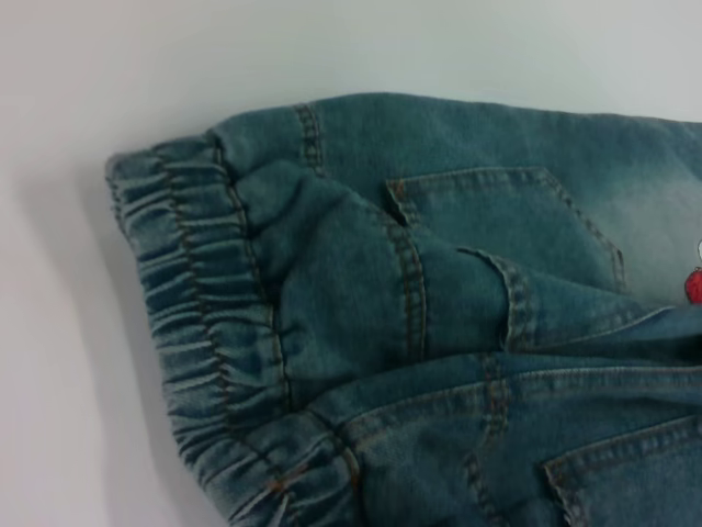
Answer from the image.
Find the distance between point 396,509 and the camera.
approx. 0.235 metres
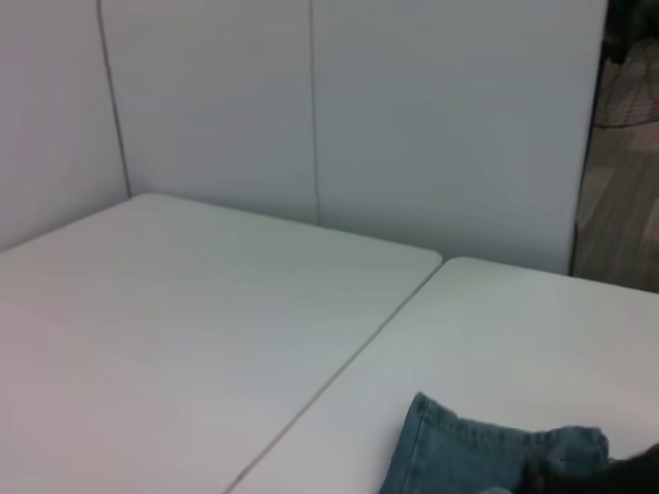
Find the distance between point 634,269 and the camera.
approx. 2.221 metres
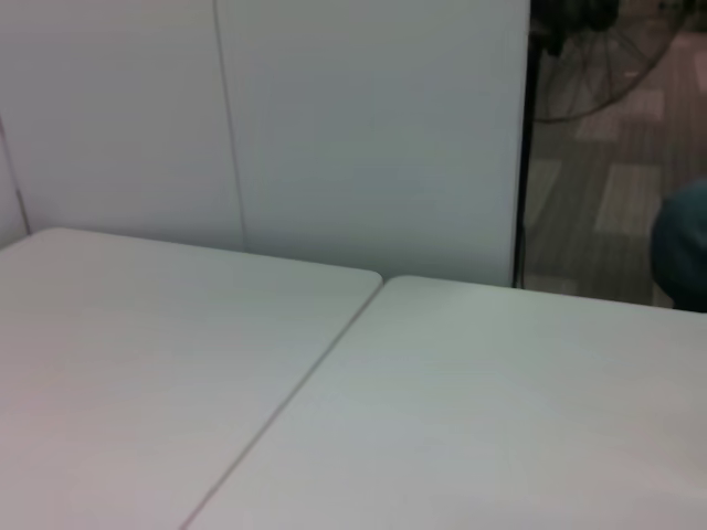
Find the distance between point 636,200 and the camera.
approx. 2.755 metres
